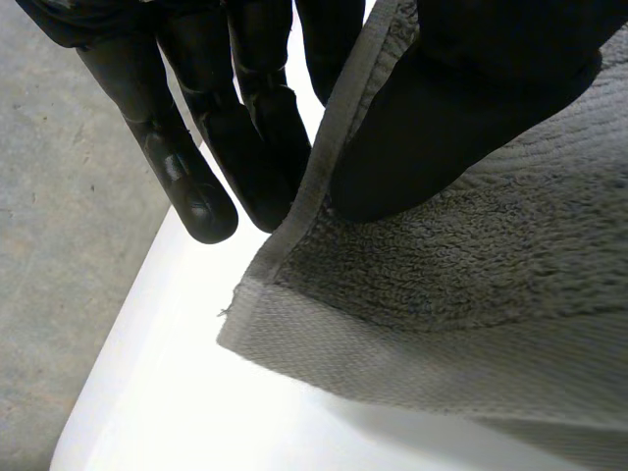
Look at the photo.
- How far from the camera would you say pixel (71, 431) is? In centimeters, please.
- 47.9 centimeters.
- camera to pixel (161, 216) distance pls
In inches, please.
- 22.1 inches.
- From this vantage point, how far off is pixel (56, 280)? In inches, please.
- 19.4 inches.
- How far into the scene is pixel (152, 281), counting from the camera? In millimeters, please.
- 483 millimeters.
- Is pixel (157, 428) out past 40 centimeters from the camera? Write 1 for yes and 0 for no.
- 0
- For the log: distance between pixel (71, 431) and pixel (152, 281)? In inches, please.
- 8.4 inches.
